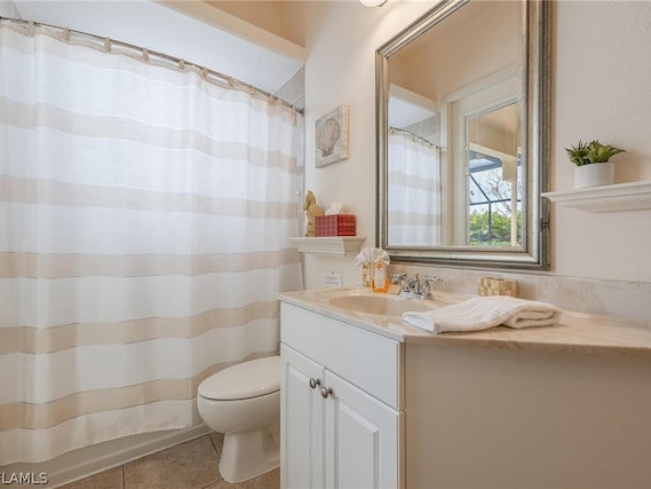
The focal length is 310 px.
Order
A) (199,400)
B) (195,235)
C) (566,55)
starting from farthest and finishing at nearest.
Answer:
(195,235)
(199,400)
(566,55)

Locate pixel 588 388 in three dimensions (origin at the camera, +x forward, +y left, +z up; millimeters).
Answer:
(598, -527, -288)

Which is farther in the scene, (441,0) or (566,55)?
(441,0)

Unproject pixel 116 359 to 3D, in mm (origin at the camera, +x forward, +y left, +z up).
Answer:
(1515, 1018, -557)

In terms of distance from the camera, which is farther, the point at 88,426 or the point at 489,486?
the point at 88,426

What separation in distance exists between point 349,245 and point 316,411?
2.57 feet

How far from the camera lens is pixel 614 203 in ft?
2.35

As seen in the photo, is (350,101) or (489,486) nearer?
(489,486)

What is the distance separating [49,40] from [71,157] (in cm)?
50

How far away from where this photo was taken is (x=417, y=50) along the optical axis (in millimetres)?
1272

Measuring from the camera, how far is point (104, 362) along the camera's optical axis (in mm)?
1494

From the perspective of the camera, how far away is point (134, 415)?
156 centimetres

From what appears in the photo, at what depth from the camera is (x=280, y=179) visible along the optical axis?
202 centimetres

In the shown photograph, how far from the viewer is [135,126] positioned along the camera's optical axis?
154cm

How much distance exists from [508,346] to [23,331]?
1.83 metres

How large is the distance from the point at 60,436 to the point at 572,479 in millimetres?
1907

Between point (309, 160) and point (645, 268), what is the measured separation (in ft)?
5.43

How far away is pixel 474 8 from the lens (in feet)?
3.51

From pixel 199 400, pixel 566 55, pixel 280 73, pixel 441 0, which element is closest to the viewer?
pixel 566 55

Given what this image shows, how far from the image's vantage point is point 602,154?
0.73 metres

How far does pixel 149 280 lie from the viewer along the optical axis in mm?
1584

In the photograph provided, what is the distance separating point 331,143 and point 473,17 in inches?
33.5

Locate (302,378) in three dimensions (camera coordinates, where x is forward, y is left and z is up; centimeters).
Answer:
(109, 8, -48)
